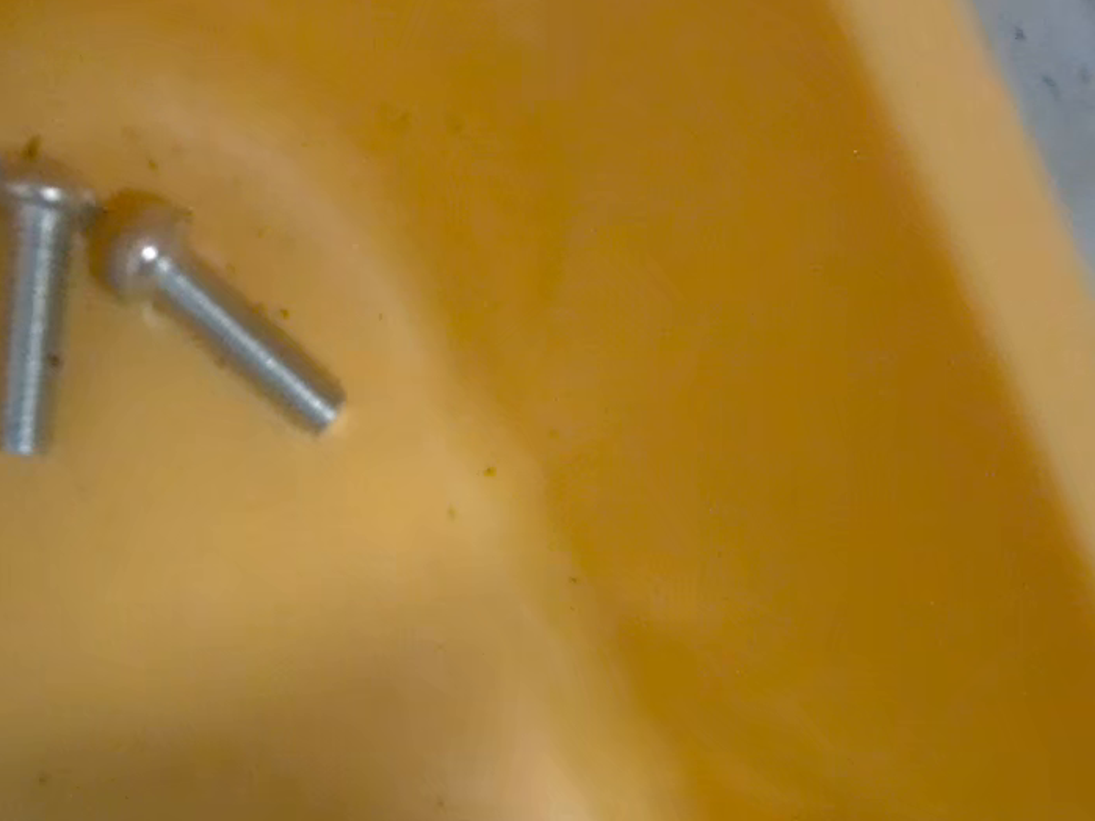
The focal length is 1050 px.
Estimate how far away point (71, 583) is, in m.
0.097
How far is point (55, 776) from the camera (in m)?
0.096
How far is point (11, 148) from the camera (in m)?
0.097
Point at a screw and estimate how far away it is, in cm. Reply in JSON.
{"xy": [144, 260], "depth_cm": 9.6}
